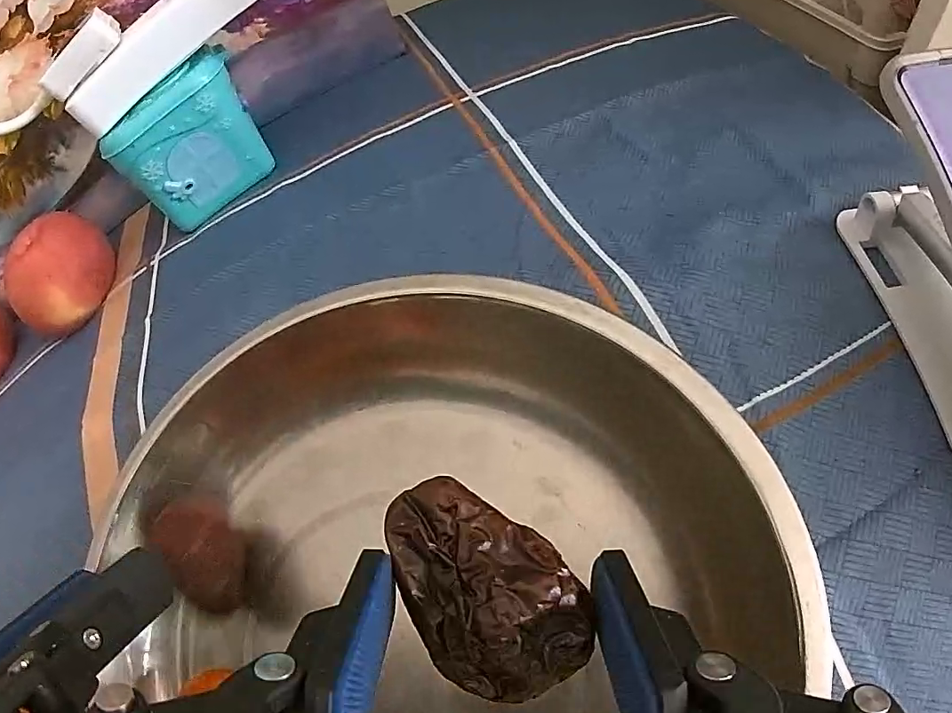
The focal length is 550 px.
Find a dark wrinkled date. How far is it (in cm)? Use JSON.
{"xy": [497, 606], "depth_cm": 10.6}
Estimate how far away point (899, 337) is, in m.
0.153
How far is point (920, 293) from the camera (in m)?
0.152
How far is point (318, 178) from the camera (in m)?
0.256
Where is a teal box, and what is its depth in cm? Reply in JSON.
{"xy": [190, 148], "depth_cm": 23.3}
